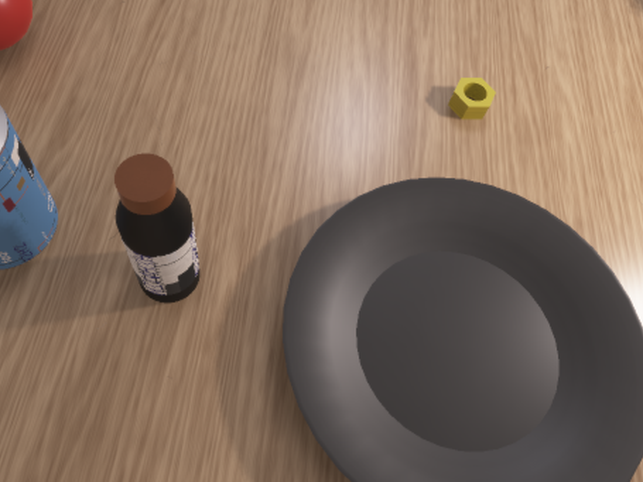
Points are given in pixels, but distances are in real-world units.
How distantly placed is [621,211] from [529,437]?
211 millimetres

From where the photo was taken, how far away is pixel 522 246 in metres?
0.43

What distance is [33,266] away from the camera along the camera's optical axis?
38.1cm

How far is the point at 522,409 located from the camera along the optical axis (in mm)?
380

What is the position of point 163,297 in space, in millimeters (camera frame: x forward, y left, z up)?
(374, 107, -39)

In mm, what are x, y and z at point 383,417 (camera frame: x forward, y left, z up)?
(363, -40, -113)

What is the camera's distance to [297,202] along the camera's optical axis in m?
0.43

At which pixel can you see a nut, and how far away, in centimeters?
(474, 92), 50.3 centimeters

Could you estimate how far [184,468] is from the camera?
33.7 cm

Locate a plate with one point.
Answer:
[468, 361]

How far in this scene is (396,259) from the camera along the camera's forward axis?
1.371ft

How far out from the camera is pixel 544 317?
413 millimetres

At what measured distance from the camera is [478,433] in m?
0.37
